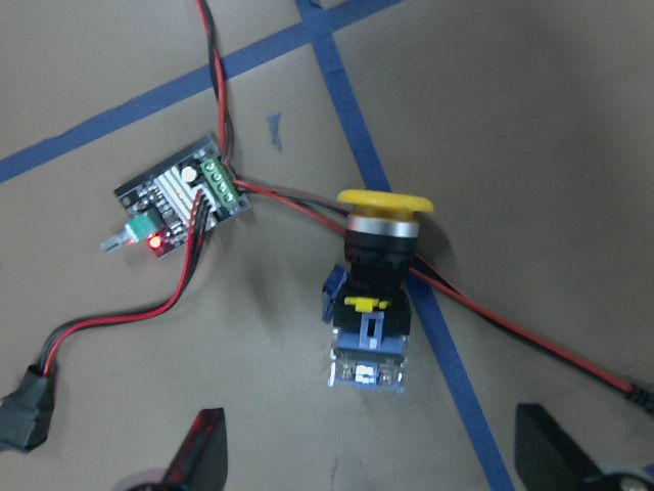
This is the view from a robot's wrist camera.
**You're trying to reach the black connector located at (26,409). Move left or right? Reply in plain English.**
With respect to the fingers, the black connector located at (26,409) is located on the left.

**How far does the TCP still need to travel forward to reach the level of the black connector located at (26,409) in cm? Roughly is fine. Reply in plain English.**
In the pointing direction, the distance still to close between the jaws and the black connector located at (26,409) is 5cm.

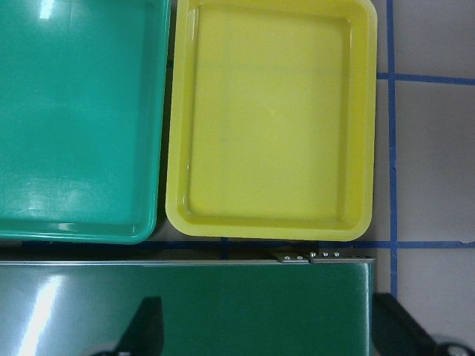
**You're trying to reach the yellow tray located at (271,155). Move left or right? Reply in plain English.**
With respect to the fingers, the yellow tray is located on the right.

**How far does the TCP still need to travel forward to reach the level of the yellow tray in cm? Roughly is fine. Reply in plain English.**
In the pointing direction, the distance still to close between the jaws and the yellow tray is 31cm.

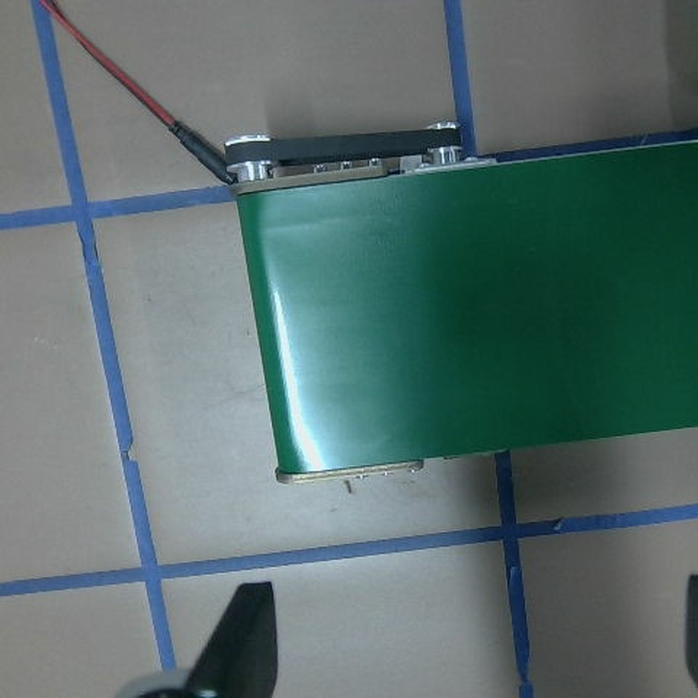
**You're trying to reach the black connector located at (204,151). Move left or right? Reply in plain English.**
With respect to the fingers, the black connector located at (204,151) is located on the left.

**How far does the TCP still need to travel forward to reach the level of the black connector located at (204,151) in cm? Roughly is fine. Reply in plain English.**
In the pointing direction, the distance still to close between the jaws and the black connector located at (204,151) is 26cm.

